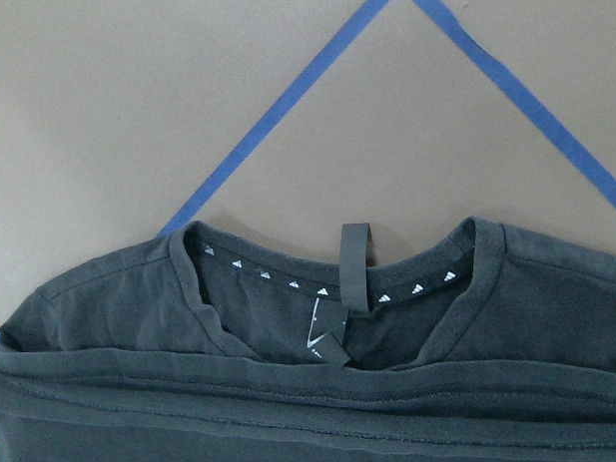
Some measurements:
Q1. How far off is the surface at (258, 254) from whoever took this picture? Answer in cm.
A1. roughly 29.6 cm

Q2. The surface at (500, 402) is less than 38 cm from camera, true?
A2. yep

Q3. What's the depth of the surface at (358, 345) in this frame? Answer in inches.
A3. roughly 11.4 in

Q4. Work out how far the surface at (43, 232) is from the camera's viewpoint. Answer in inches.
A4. roughly 13.3 in

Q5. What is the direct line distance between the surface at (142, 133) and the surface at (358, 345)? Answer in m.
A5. roughly 0.198 m

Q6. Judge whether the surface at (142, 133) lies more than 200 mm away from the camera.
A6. yep

